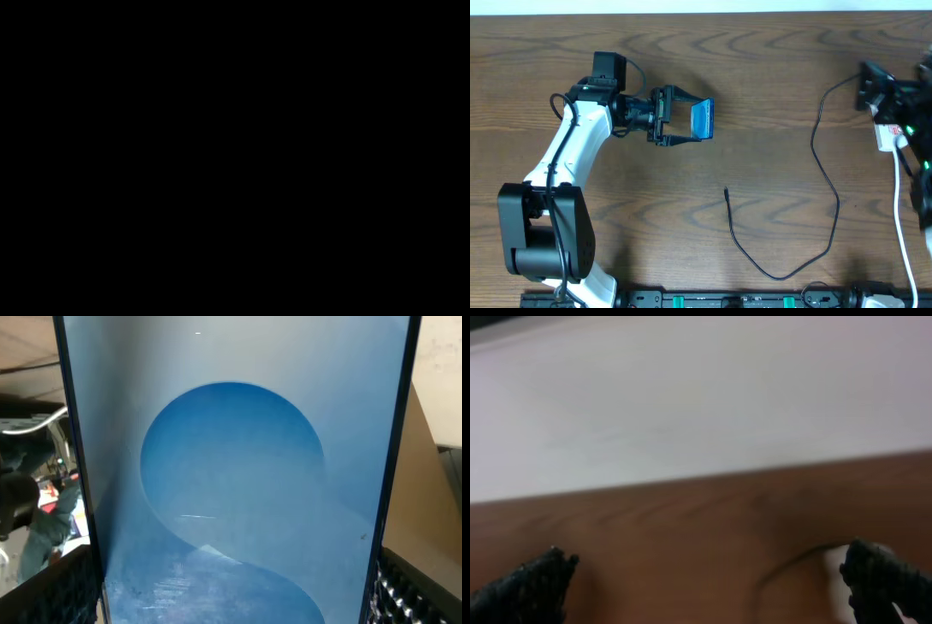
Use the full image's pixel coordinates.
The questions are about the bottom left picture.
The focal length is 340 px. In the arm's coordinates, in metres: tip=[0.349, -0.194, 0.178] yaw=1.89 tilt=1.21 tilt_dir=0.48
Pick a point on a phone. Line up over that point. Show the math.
Phone: pixel (236, 433)
Where the gripper would land: (234, 565)
Error right in the picture ≈ 0.015 m
Error up in the picture ≈ 0.015 m
Picture right, in the arm's axes = (cos(yaw), sin(yaw)) = (cos(1.89), sin(1.89)) = (-0.314, 0.949)
Picture up, in the arm's axes = (-sin(yaw), cos(yaw)) = (-0.949, -0.314)
Move = error right × picture right + error up × picture up = 0.015 × (-0.314, 0.949) + 0.015 × (-0.949, -0.314) = (-0.019, 0.010) m
New position = tip + move = (0.349, -0.194) + (-0.019, 0.010) = (0.330, -0.184) m
Length of the move = √((-0.019)² + 0.010²) = 0.021 m
Lined up to begin with (within 0.02 m)? 0.021 ≥ 0.02, so no
